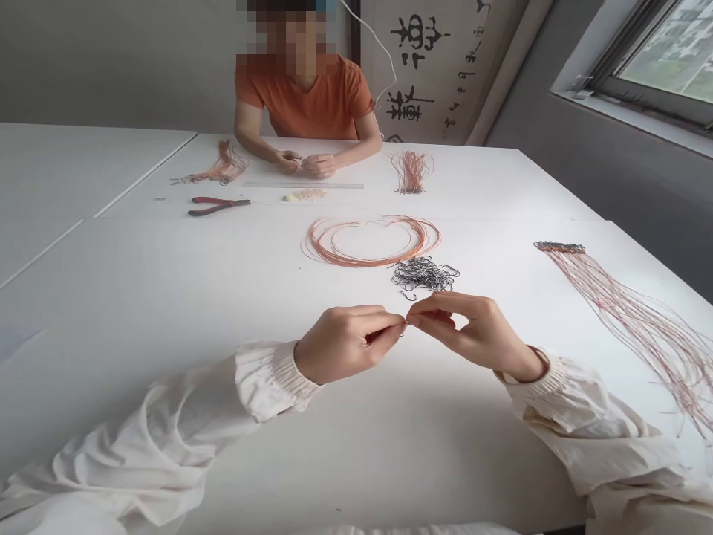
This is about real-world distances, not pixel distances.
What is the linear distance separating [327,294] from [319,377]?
0.676 ft

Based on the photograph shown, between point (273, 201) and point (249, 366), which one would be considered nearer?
point (249, 366)

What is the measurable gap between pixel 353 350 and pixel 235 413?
0.128 meters

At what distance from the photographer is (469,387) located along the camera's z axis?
0.920 ft

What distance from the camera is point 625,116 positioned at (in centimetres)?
65.6

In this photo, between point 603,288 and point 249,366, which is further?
point 603,288

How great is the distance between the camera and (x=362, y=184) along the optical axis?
25.93 inches

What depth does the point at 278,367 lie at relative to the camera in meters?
0.215

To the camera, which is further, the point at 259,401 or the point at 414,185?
the point at 414,185

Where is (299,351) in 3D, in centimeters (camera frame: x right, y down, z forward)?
(-4.9, 10.0, 22.1)

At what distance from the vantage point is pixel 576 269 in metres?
0.430

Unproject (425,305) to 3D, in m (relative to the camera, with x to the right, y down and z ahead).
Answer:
(0.070, 0.051, 0.227)

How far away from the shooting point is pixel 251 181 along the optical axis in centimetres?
66.5

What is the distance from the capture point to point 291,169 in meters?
0.648

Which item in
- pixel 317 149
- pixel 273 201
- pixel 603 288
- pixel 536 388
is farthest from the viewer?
pixel 317 149

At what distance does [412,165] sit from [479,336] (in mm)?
762

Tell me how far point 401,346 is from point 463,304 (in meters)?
0.172

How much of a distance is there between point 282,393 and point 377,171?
737 millimetres

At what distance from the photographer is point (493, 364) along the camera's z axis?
0.192 metres

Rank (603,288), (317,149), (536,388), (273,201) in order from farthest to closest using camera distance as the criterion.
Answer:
(317,149), (273,201), (603,288), (536,388)

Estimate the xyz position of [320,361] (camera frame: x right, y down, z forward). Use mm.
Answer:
(-29, 105, 206)

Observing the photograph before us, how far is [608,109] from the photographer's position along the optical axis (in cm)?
70.1

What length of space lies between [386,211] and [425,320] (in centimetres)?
45.1
